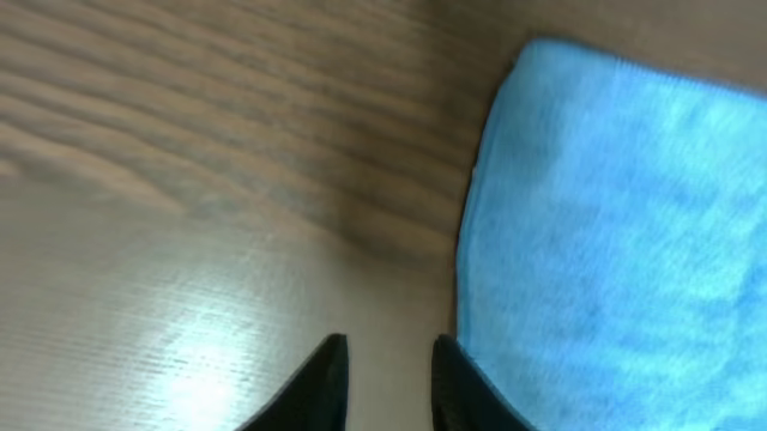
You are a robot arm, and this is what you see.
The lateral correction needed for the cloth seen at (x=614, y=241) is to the right.
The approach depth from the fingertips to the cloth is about ninety-two millimetres.
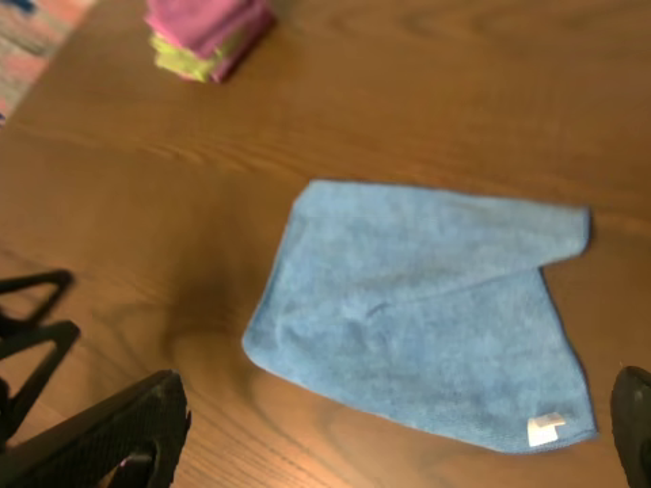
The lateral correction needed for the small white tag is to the right.
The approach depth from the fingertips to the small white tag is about one hundred seventy-two millimetres.
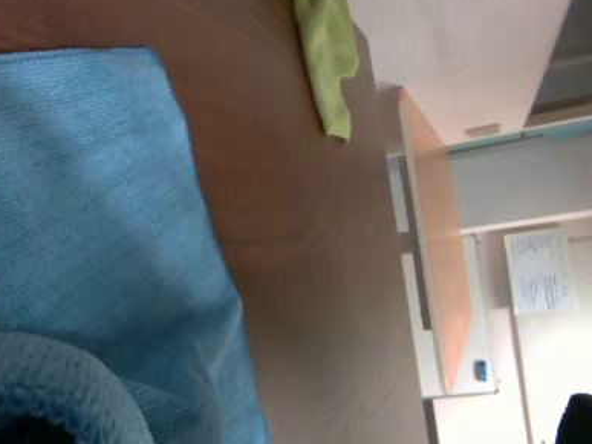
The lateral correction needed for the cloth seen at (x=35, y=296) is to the left.
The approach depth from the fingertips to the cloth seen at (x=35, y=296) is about eighty-seven millimetres.
